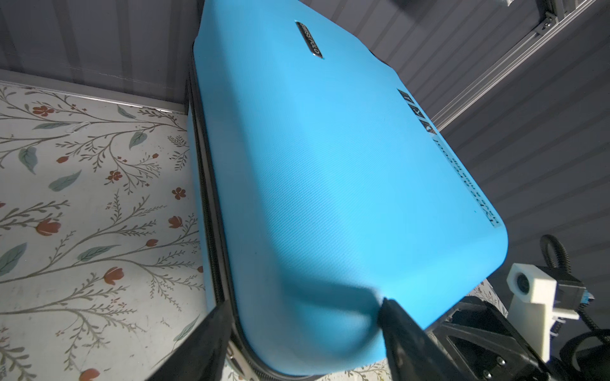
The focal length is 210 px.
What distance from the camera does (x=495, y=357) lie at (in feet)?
0.736

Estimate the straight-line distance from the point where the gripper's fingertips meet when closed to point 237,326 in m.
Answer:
0.035

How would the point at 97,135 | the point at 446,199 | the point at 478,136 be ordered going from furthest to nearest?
the point at 478,136 → the point at 97,135 → the point at 446,199

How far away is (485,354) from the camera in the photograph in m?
0.231

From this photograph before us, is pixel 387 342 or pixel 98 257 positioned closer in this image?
pixel 387 342

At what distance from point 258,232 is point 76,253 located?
0.234 m

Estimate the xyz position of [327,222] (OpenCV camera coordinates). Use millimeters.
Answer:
(9, 13, 93)

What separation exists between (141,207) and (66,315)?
0.109 m

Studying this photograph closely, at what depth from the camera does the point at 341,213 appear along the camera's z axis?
98 mm

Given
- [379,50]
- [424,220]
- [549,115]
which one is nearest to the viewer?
[424,220]

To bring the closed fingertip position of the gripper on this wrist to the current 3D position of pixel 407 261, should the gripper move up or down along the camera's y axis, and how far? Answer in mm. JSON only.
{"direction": "up", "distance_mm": 19}

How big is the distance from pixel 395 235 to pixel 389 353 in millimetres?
47

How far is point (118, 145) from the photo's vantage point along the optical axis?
279 mm

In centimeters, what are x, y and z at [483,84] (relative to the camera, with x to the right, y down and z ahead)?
(52.2, -29.1, 62.6)

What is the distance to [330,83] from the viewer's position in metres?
0.162

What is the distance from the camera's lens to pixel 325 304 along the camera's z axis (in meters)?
0.083

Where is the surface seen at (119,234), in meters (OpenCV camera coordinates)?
(-0.202, 0.045, 0.232)

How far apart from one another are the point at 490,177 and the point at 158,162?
818 millimetres

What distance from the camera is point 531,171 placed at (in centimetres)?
55.9

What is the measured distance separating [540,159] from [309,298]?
0.765m

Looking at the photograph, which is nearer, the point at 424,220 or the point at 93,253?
the point at 424,220

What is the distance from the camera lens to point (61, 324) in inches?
7.13

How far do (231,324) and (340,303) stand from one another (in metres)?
0.051

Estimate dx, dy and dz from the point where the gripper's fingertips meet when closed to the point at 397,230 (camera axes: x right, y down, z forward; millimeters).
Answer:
(49, -32, 18)

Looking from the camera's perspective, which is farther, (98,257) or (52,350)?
(98,257)

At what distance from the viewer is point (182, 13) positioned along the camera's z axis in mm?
289

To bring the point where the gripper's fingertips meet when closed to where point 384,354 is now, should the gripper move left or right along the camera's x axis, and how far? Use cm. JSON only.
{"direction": "right", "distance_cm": 3.7}
